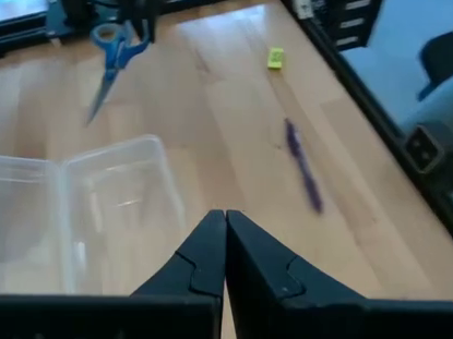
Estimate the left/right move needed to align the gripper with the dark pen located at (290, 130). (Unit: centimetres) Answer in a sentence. To line the gripper up with the dark pen, it needs to move 11.7 cm right.
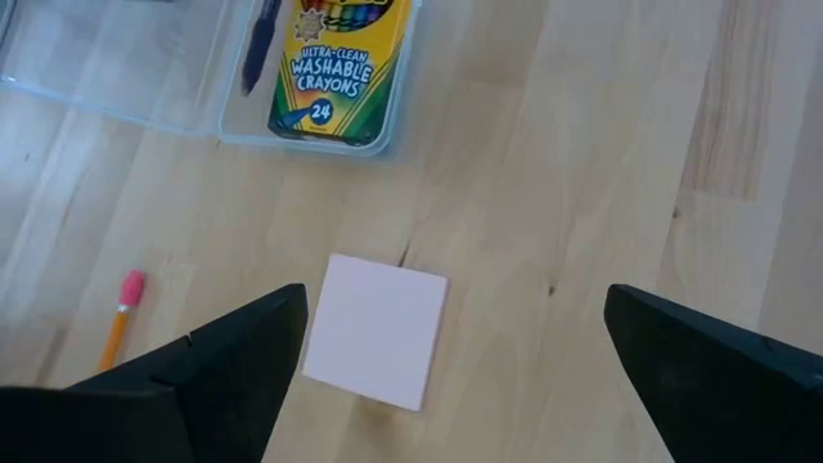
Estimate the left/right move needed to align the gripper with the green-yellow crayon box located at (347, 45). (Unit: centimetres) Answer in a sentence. To line the gripper up with the green-yellow crayon box located at (347, 45), it needs to move 5.1 cm left.
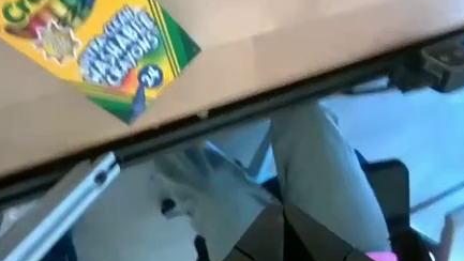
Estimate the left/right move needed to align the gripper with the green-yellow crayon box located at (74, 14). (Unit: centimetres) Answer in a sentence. To line the gripper up with the green-yellow crayon box, it needs to move 10.3 cm left.
